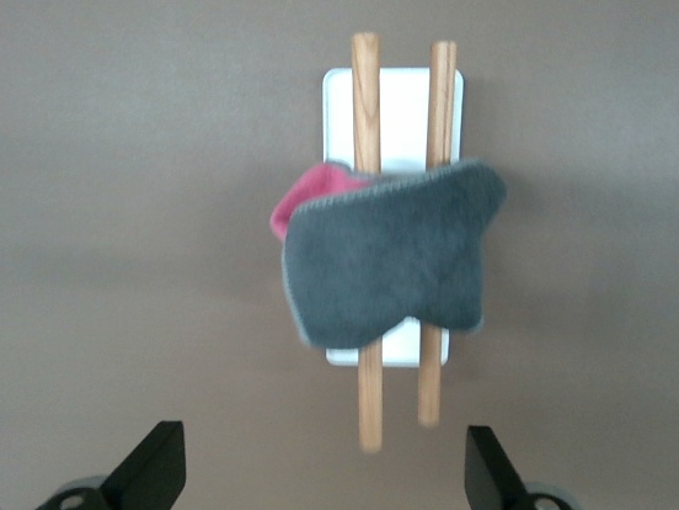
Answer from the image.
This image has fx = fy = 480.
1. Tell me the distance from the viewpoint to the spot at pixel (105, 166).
40.2 cm
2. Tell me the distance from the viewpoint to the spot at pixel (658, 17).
34.9 cm
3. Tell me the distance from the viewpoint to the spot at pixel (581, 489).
43.9 cm
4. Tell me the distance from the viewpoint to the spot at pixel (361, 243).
25.4 cm
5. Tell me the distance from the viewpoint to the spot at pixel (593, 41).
35.6 cm
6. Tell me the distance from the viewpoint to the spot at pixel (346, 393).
43.4 cm
